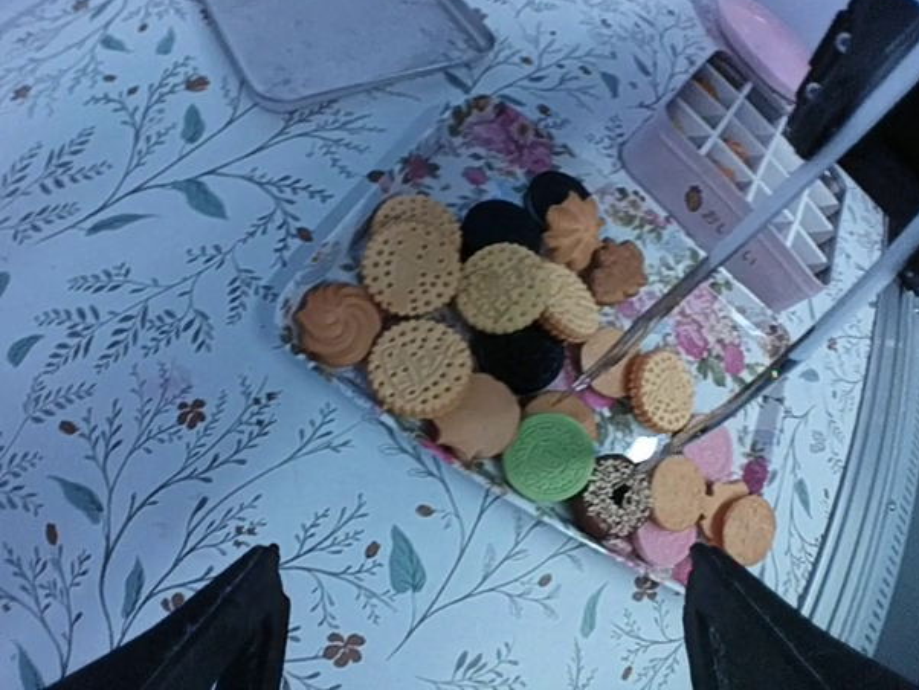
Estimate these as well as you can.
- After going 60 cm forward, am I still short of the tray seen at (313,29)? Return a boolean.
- false
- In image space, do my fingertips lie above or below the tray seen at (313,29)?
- The fingertips appear below the tray seen at (313,29) in the photo.
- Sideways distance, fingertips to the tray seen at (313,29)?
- 11.9 cm left, roughly.
